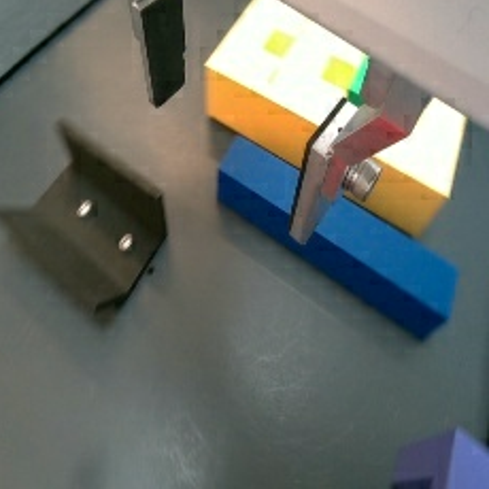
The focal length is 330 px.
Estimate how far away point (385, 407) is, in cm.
24.7
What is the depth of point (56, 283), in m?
0.287
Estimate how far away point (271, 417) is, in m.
0.244
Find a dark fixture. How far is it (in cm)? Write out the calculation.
Location: (83, 222)
Edge pixels: (46, 192), (148, 269)
Apparent span = sqrt((148 - 46)^2 + (269 - 192)^2) = 128 px
Physical span: about 12.1 cm
Depth = focal length * physical span / apparent span = 330 * 12.1 / 128 = 31.2 cm
